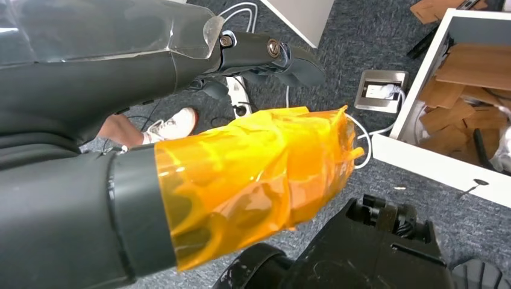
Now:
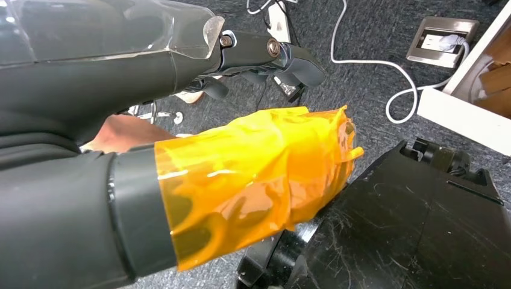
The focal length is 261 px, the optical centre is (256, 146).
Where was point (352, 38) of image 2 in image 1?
[304, 93]
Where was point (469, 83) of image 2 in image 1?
[412, 125]
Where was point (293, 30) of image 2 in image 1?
[250, 88]
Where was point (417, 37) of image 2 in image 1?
[361, 88]
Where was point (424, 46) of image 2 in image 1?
[368, 95]
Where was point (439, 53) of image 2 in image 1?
[382, 100]
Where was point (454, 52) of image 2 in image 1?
[393, 98]
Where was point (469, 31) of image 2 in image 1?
[402, 80]
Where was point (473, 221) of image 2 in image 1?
out of view
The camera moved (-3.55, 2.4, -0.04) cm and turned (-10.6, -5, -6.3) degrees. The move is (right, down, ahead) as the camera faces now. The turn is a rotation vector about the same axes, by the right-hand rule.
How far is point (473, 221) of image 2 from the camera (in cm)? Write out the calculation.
In image 1: out of view, so can't triangulate
Estimated depth ≈ 15.9 cm
